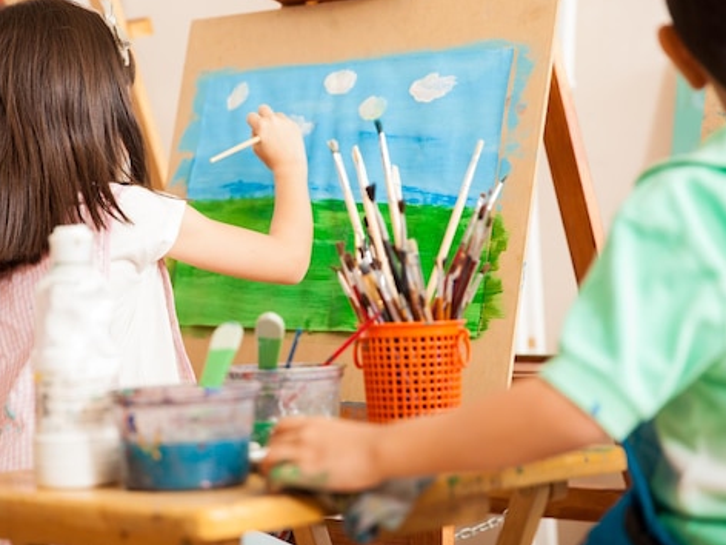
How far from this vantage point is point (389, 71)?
1.72 metres

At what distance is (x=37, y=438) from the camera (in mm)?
902

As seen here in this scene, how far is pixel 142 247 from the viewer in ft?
4.35

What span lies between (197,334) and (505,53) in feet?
2.10

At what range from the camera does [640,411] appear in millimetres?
785

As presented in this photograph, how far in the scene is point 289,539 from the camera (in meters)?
1.89

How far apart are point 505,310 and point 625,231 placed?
2.39 ft

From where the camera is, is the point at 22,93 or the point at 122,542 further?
the point at 22,93

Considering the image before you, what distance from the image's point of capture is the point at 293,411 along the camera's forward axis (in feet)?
3.44

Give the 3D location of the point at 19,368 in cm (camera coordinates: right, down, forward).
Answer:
(-39, 11, 127)

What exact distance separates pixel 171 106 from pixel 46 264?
161 cm

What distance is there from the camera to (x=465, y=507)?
0.92 meters

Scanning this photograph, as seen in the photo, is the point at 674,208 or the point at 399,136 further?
the point at 399,136

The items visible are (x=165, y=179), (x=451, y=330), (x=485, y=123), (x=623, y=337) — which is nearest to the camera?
(x=623, y=337)

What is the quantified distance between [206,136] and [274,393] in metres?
0.90

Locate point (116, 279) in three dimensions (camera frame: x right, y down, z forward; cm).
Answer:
(-29, 1, 132)

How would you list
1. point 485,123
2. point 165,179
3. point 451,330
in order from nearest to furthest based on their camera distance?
point 451,330 < point 485,123 < point 165,179

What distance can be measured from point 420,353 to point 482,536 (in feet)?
4.46

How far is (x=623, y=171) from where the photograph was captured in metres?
2.49

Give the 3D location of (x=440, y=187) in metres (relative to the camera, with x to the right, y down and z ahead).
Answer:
(0.11, -0.12, 1.64)

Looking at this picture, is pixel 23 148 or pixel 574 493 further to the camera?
pixel 574 493

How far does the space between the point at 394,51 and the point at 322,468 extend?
100 cm

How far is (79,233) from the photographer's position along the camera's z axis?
3.04 ft
